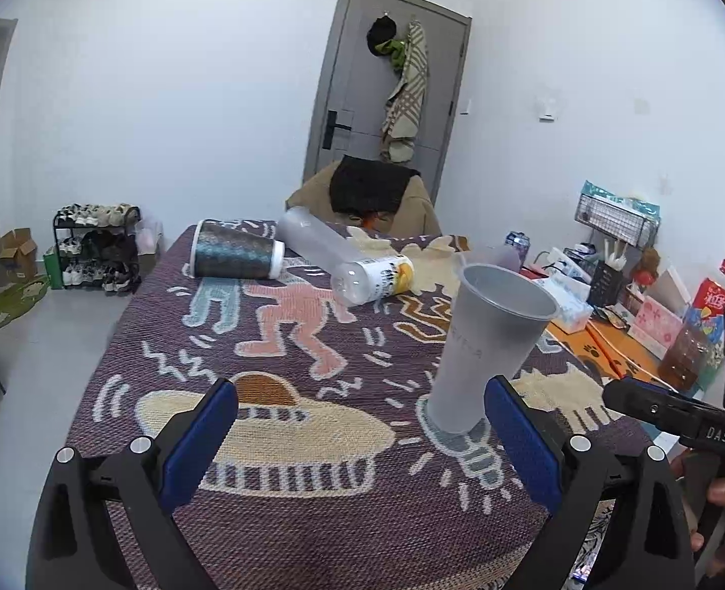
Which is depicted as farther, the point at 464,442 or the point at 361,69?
the point at 361,69

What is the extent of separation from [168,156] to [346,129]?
1.079 m

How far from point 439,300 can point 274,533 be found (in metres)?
0.437

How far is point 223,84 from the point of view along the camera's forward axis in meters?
1.327

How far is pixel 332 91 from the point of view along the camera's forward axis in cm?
150.9

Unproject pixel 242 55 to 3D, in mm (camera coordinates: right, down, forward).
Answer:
(-673, -1348, 1263)

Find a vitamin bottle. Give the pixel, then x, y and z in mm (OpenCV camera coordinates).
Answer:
(375,278), at (18, -24, 437)

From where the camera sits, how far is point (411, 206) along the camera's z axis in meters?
1.053

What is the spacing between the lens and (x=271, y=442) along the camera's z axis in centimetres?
22.9

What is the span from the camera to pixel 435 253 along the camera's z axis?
0.691 meters

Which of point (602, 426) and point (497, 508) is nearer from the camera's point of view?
point (497, 508)

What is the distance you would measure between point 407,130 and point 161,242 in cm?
165.5

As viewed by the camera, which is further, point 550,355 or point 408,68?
point 408,68

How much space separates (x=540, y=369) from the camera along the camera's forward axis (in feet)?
1.269

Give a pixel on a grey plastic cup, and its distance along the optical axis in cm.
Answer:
[486, 348], 21.2 cm

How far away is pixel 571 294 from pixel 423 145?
1.600 meters

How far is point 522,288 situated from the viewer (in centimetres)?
24.5

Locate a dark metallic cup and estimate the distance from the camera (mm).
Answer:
[236, 256], 423 mm

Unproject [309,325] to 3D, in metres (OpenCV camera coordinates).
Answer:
(-0.068, 0.038, 0.392)

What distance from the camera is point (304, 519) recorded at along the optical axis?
0.176 metres
